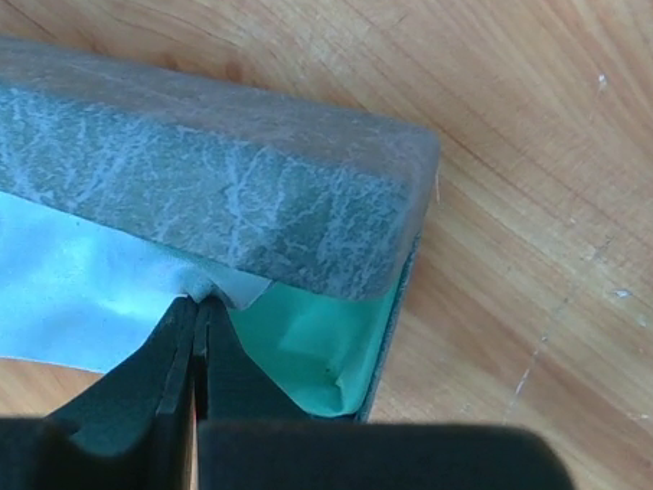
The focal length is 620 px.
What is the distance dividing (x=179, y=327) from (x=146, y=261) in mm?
40

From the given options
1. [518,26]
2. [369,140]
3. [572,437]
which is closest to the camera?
[369,140]

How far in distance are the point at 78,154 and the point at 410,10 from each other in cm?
9.5

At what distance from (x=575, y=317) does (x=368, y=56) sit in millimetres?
80

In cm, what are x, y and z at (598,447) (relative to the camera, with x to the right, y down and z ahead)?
(6.6, 5.0, 16.7)

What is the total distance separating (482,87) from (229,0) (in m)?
0.066

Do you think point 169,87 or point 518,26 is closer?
point 169,87

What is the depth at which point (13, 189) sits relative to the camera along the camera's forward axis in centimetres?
8.8

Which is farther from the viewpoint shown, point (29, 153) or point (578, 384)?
point (578, 384)

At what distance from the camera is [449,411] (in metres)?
0.174

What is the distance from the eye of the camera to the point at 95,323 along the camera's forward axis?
0.544 feet

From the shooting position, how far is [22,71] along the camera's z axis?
99mm

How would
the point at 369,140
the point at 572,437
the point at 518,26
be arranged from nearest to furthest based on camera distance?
the point at 369,140 → the point at 518,26 → the point at 572,437

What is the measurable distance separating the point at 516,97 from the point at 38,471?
0.456 feet

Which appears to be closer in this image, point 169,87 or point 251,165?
point 251,165

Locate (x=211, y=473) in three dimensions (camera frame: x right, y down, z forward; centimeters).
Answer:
(-0.6, 1.2, 3.1)

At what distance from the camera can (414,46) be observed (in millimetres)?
151

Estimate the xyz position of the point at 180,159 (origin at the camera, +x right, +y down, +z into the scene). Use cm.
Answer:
(-2.0, -1.2, 8.1)

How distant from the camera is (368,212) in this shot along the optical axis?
3.12 inches

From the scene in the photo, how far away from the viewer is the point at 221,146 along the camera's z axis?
0.080m

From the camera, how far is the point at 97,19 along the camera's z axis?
167 millimetres

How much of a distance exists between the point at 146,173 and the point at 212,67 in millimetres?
89

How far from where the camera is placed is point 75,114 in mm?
83
